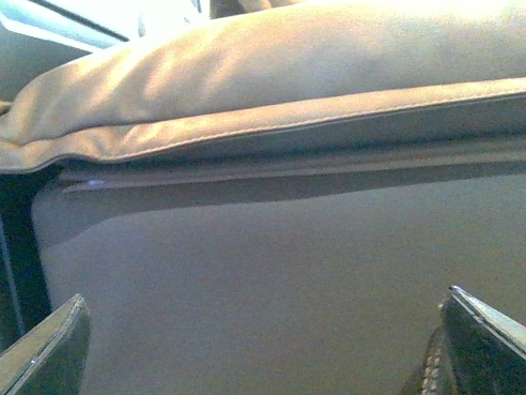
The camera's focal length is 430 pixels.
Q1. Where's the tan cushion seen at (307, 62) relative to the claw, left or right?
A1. Right.

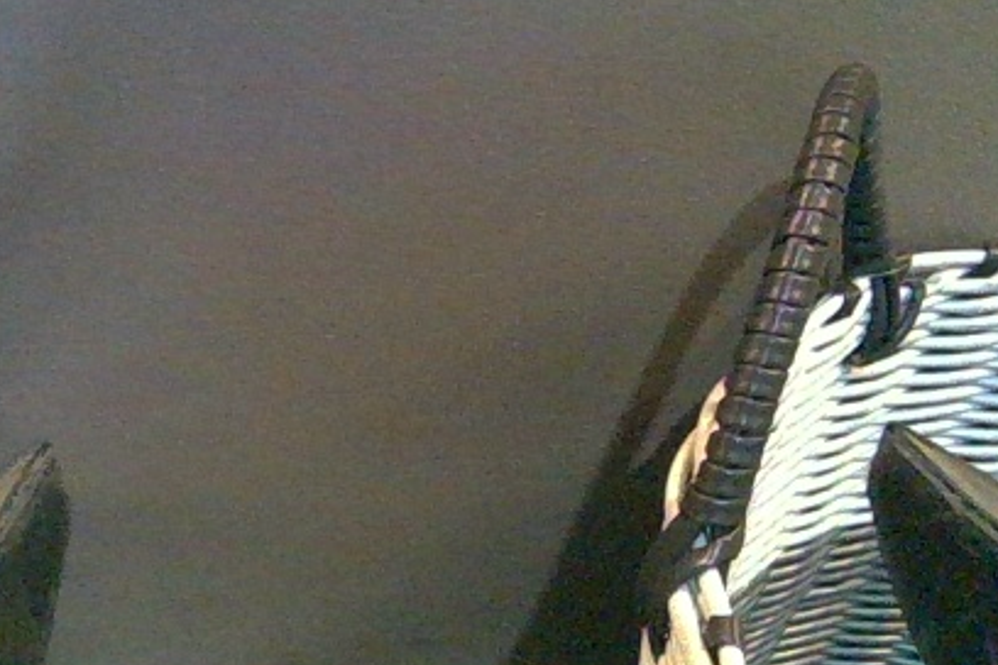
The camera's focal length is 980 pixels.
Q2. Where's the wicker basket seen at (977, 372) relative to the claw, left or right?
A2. Right.

